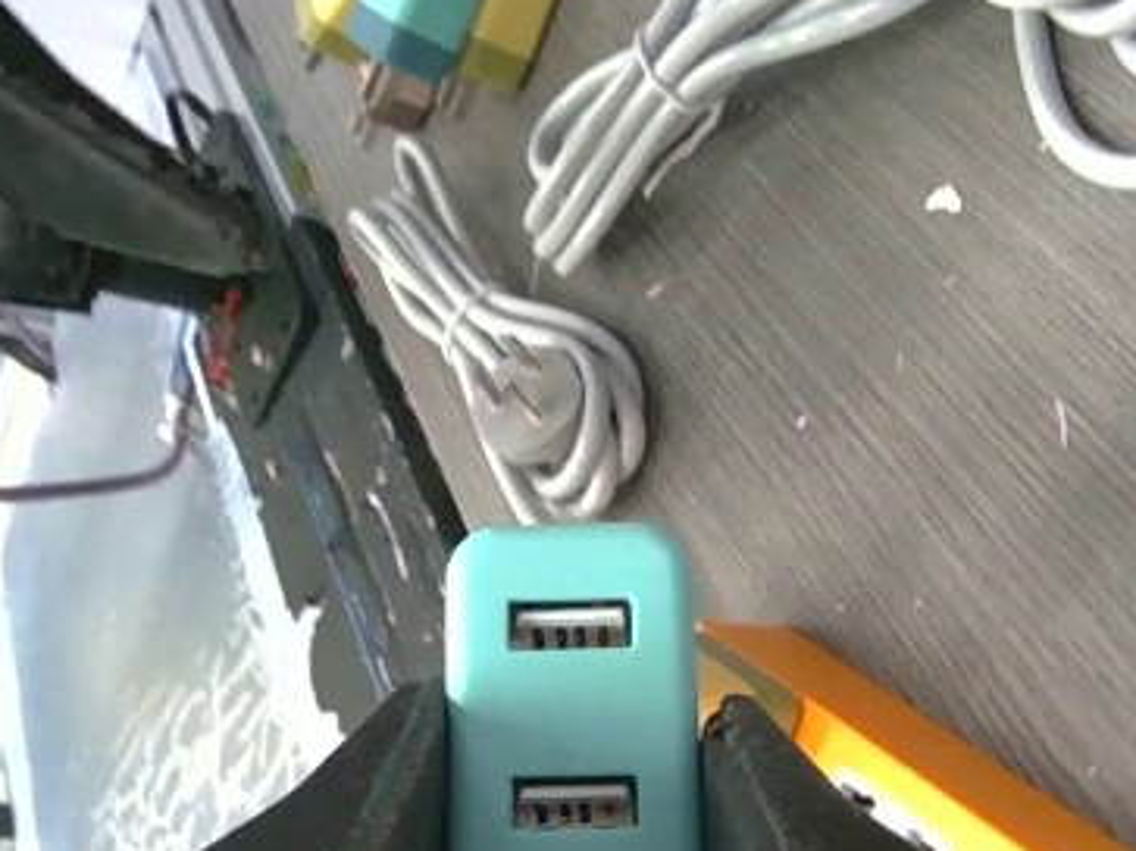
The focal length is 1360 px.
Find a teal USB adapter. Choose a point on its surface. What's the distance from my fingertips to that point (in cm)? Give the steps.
Where the fingertips would meet: at (572, 722), depth ≈ 14.9 cm
Teal USB adapter: at (574, 611), depth ≈ 13.7 cm
Ahead = object depth − fingertip depth = 13.7 − 14.9 = -1.2 cm
Right of the fingertips ≈ 0.0 cm
Down from the fingertips ≈ -1.3 cm
Distance = √(ahead² + right² + down²) = √((-1.2)² + 0.0² + (-1.3)²) = 1.8 cm
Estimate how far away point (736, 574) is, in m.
0.352
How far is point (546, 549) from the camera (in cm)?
13.8
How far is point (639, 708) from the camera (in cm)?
13.4
